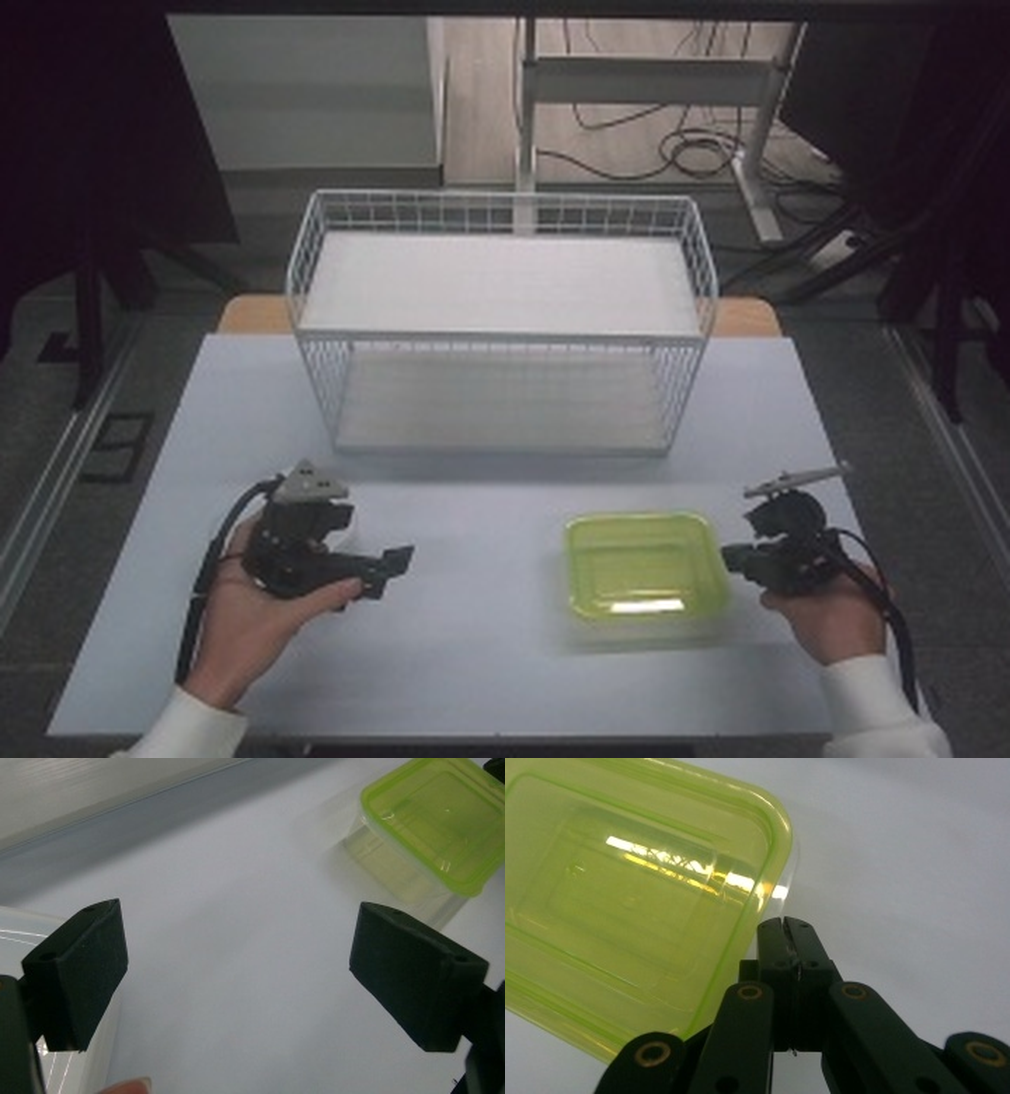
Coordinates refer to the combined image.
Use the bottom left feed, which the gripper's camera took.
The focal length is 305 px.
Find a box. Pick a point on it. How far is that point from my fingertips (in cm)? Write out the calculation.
Where the fingertips would meet: at (246, 943), depth ~ 11.2 cm
Box: at (444, 821), depth ~ 24.4 cm
Forward = object depth - fingertip depth = 24.4 - 11.2 = 13.2 cm
Right of the fingertips ~ 17.3 cm
Down from the fingertips ~ -9.1 cm
Total distance = sqrt(forward**2 + right**2 + down**2) = sqrt(13.2**2 + 17.3**2 + (-9.1)**2) = 23.6 cm
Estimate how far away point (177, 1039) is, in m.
0.18
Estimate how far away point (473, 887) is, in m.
0.21
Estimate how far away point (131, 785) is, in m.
0.25
